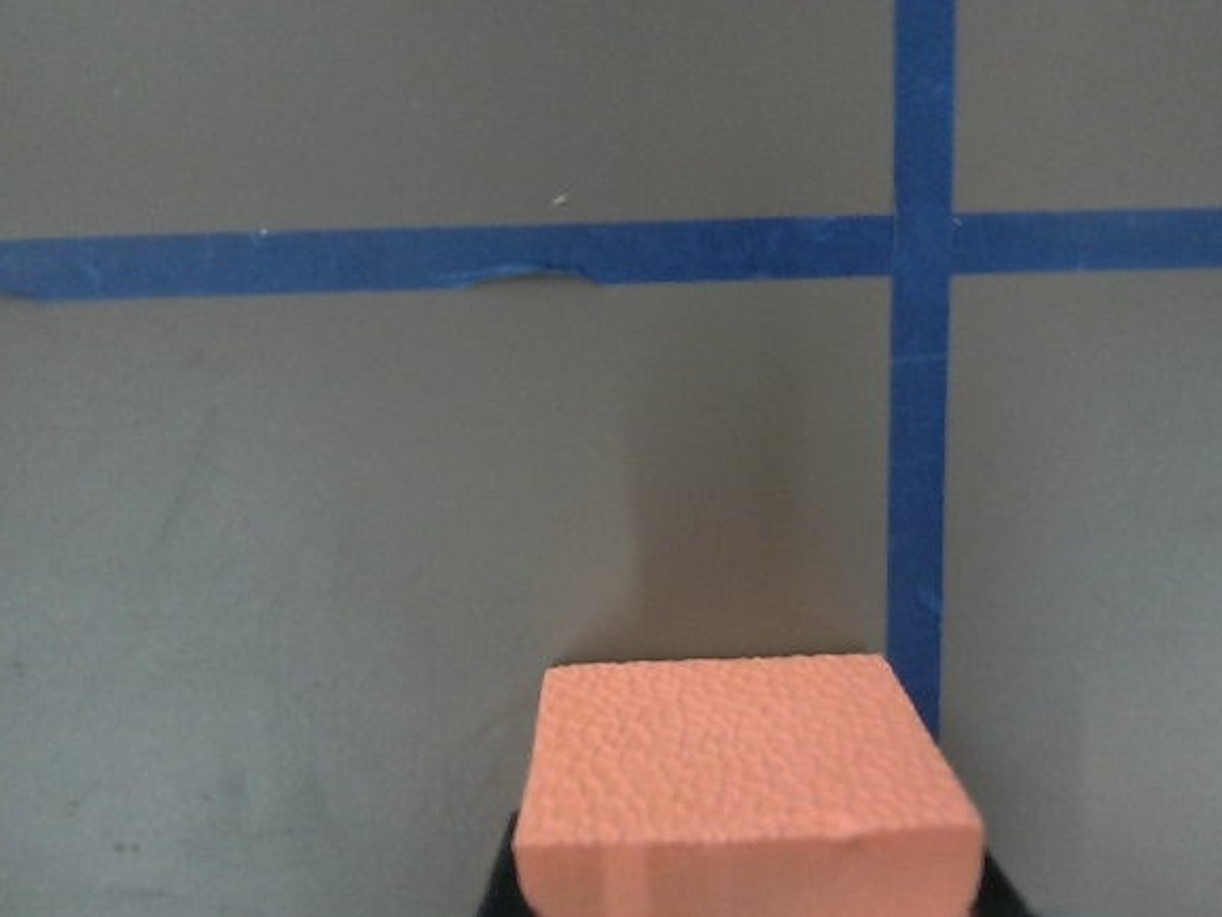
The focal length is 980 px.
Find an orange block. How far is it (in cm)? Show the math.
Position in the image: (748, 833)
Endpoints: (517, 833), (981, 833)
Span in the image = 981 - 517 = 464 px
Real span ≈ 5.7 cm
Depth = focal length · real span / span in the image = 980 · 5.7 / 464 = 12.0 cm
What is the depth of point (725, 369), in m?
0.167
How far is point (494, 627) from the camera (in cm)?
17.5
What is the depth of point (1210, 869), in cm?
18.9
